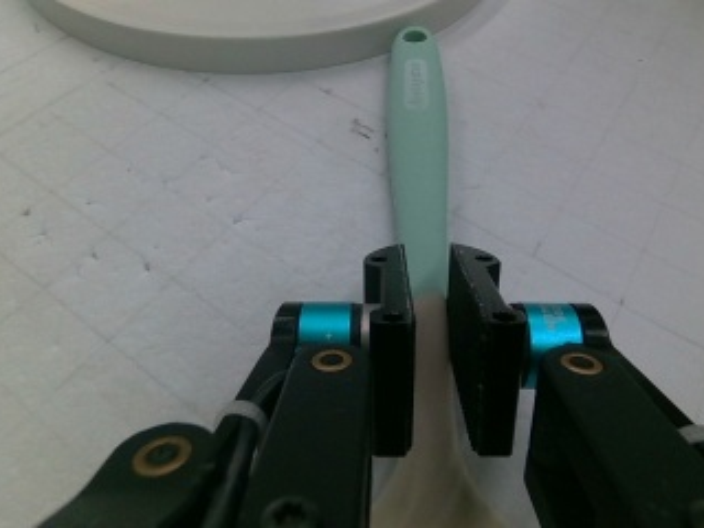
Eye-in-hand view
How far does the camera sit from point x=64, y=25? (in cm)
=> Its depth is about 17.1 cm.
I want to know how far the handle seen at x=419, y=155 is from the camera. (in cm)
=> Its depth is about 12.0 cm.
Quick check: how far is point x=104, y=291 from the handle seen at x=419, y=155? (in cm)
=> I get 8.4 cm.
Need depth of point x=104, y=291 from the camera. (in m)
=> Roughly 0.118 m from the viewpoint.
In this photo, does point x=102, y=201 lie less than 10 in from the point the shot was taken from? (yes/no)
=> Yes
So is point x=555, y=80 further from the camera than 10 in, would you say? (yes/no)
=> No
